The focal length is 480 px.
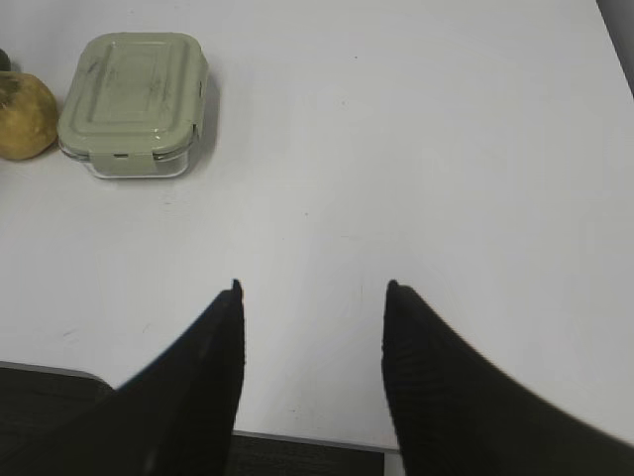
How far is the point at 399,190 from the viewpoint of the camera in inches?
16.61

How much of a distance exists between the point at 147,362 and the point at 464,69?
41.4 cm

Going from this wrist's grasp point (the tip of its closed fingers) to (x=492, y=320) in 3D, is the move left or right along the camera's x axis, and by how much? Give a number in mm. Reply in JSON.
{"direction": "right", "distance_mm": 129}

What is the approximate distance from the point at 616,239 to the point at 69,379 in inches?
17.42

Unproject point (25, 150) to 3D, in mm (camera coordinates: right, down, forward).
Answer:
(-239, -57, 398)

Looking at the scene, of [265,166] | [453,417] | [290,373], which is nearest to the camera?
[453,417]

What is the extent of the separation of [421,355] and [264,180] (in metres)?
0.343

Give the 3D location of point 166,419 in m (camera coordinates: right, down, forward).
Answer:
(-0.021, 0.028, 0.068)

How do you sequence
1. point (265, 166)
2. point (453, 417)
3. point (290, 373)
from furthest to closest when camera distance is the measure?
point (265, 166) > point (290, 373) > point (453, 417)

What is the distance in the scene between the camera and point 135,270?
0.368 meters

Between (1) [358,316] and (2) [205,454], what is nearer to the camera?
(2) [205,454]

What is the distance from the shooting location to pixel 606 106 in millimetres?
493

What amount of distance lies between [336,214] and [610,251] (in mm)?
224

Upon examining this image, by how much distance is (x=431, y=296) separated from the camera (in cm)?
36.7

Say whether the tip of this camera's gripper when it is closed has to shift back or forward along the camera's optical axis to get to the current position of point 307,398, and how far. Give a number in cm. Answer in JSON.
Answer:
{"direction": "forward", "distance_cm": 20.1}

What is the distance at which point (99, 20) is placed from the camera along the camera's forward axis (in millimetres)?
530

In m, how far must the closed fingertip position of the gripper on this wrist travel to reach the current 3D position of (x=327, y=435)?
0.219

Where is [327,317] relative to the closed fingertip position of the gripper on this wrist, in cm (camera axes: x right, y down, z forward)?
(0.7, 4.6, 23.3)

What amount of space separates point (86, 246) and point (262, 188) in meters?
0.144

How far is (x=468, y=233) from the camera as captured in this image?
400 millimetres

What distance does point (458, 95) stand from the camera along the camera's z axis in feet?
1.616

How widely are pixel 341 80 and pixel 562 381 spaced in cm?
33.2

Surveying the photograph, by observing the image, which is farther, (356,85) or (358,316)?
(356,85)

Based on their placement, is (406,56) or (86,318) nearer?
(86,318)

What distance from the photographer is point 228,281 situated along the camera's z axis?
1.203 ft

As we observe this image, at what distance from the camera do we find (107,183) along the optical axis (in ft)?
1.348

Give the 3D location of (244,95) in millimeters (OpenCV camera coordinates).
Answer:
(-74, -122, 478)
